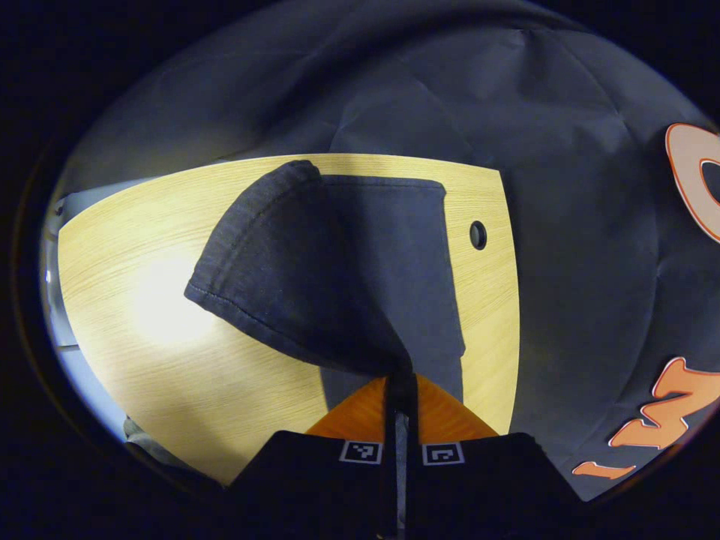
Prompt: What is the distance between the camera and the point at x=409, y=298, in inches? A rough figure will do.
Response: 13 inches

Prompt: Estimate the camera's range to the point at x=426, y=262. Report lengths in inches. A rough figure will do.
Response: 13 inches

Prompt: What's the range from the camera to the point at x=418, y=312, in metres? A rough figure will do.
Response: 0.33 metres

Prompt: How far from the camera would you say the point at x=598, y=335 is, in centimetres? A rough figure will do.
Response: 30 centimetres

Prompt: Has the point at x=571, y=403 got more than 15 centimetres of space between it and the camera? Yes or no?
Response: yes

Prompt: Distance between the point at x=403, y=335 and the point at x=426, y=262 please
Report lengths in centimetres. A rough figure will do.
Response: 12 centimetres

